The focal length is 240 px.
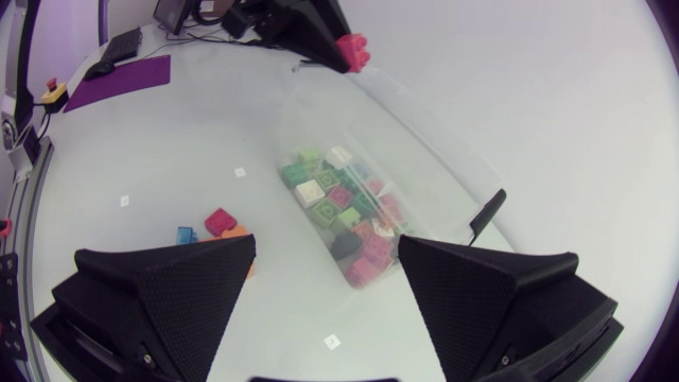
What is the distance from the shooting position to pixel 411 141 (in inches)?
13.42

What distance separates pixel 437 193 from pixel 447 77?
1.198ft

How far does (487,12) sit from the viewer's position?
36.4 cm

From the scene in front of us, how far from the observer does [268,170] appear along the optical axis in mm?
391

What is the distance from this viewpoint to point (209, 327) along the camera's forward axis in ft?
0.196

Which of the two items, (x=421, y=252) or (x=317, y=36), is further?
(x=317, y=36)

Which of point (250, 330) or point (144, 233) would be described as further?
point (144, 233)

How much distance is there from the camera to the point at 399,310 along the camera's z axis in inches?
11.10

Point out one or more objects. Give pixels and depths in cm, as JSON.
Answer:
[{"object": "container", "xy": [418, 174], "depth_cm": 33.9}]

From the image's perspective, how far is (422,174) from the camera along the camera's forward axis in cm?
33.3

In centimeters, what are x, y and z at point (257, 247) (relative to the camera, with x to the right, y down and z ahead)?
(-9.3, 8.9, 29.3)

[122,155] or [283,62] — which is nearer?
[122,155]

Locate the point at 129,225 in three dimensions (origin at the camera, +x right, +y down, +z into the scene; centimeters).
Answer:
(-27.7, 6.5, 24.5)

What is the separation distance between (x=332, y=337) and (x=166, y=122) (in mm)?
476

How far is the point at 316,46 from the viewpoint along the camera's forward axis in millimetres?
181

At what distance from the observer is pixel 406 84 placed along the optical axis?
2.021 ft

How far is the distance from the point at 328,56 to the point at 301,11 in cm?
4.7

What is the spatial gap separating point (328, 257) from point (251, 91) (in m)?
0.446
